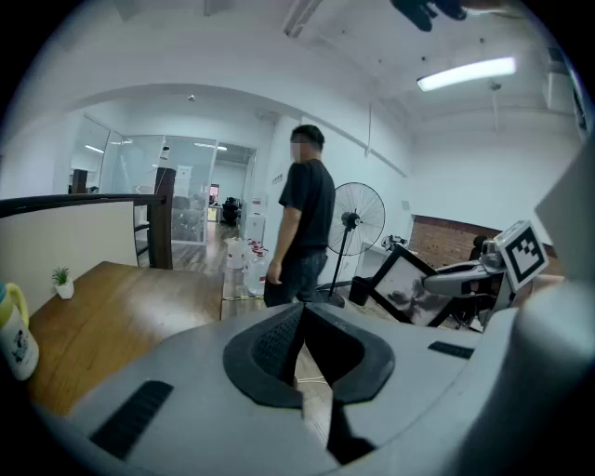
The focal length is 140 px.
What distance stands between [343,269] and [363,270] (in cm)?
37.5

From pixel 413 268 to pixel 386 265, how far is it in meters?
0.049

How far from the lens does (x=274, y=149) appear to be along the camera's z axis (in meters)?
2.415

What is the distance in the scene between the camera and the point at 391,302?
0.221 m

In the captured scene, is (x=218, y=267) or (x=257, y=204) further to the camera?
(x=257, y=204)

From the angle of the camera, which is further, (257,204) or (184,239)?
(184,239)

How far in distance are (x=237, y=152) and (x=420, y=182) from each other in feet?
13.775

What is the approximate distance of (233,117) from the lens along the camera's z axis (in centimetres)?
235.5

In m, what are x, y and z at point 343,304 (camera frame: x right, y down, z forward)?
(0.511, 0.834, 1.559)

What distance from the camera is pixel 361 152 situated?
1.683m

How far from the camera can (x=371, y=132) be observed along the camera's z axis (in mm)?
1650

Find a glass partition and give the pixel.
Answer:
[185, 191]

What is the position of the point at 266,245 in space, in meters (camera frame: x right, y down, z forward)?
(-0.568, 0.164, 2.226)

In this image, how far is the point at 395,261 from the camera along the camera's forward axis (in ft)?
0.726

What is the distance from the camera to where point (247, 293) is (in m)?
1.561

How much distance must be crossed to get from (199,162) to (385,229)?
395.6 centimetres

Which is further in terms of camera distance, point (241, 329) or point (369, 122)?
point (369, 122)

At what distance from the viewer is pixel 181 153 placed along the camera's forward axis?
219.5cm
